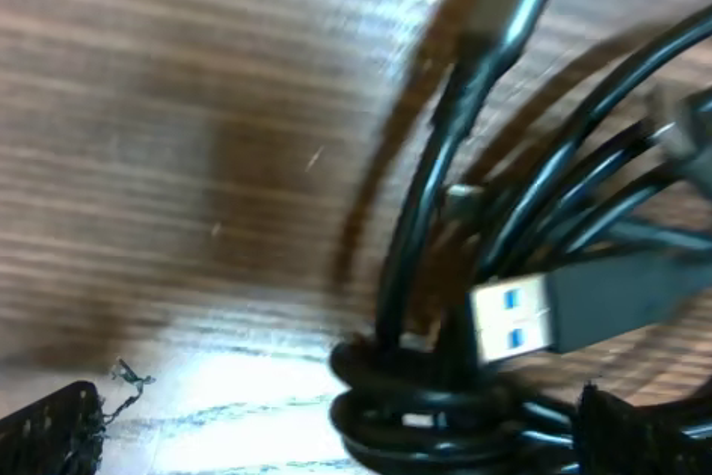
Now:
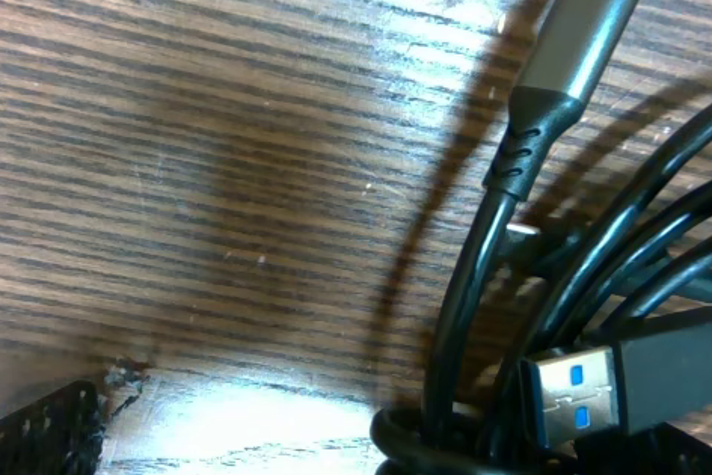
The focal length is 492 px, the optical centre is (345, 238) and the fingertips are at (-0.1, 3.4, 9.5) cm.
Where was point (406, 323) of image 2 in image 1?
[359, 288]
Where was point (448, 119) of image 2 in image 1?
[387, 91]
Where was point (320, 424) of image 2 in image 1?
[286, 383]
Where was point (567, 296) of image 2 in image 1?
[509, 230]
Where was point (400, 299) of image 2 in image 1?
[352, 265]
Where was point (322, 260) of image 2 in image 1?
[275, 231]
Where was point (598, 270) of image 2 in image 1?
[538, 207]
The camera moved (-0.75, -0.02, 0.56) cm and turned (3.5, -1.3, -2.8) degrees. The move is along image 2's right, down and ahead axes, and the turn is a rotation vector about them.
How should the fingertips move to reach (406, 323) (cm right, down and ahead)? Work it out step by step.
Same point in image 1: (359, 288)
Lens distortion: small
With the camera's turn undone = (359, 288) rotated by (-3.5, 1.3, 2.8) degrees = (367, 320)
Parallax in x = 367 - 406 = -39 px
Pixels from centre = 367 - 345 = 22 px
Depth = (focal length · move right - pixels from centre · move ahead) / parallax = (492 · (-0.75) - 22 · 0.56) / (-39) = (-369 - 12.32) / (-39) = -381.32 / (-39) = 9.8 cm
Right of the camera = (x - centre x) · depth / focal length = (406 - 345) · 9.8 / 492 = 1.2 cm
Down from the camera = (y - centre y) · depth / focal length = (323 - 238) · 9.8 / 492 = 1.7 cm
Offset = (right, down, depth) - fingertips = (1.2, 1.7, 9.8) - (-0.1, 3.4, 9.5) = (1.3, -1.7, 0.3) cm
Would the fingertips close on that exact spot? maybe
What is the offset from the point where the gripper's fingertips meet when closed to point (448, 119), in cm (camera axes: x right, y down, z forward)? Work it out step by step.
Same point in image 1: (387, 91)
Lens distortion: small
With the camera's turn undone = (387, 91) rotated by (-3.5, 1.3, 2.8) degrees = (404, 125)
Parallax in x = 404 - 448 = -44 px
Pixels from centre = 404 - 345 = 59 px
Depth = (focal length · move right - pixels from centre · move ahead) / parallax = (492 · (-0.75) - 59 · 0.56) / (-44) = (-369 - 33.04) / (-44) = -402.04 / (-44) = 9.1 cm
Right of the camera = (x - centre x) · depth / focal length = (448 - 345) · 9.1 / 492 = 1.9 cm
Down from the camera = (y - centre y) · depth / focal length = (119 - 238) · 9.1 / 492 = -2.2 cm
Offset = (right, down, depth) - fingertips = (1.9, -2.2, 9.1) - (-0.1, 3.4, 9.5) = (2.0, -5.6, -0.4) cm
Would the fingertips close on that exact spot? no
